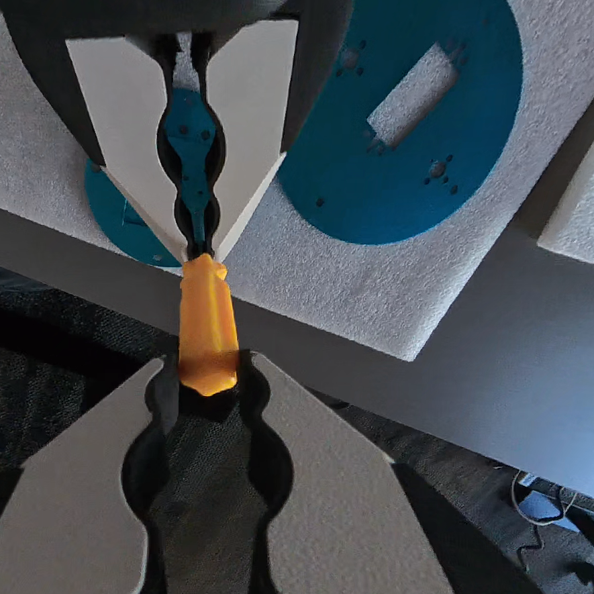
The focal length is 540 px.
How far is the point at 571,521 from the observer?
158.5cm

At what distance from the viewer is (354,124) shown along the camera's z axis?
28.1 centimetres

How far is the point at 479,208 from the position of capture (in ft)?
1.048

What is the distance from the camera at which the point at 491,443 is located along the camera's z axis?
1.315 ft

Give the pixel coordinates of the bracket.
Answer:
[188,137]

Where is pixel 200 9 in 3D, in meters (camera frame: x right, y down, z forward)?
(-0.013, -0.034, 0.074)

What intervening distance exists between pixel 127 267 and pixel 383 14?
159 millimetres

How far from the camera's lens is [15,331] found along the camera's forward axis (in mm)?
950

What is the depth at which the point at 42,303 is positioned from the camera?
3.153 feet

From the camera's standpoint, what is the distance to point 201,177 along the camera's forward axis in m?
0.266

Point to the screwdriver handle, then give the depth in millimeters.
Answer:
(204, 326), 153 millimeters

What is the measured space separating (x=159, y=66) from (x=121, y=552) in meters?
0.137

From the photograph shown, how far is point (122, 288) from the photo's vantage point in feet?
0.925

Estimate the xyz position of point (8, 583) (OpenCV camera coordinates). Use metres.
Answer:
(-0.039, 0.038, 0.062)
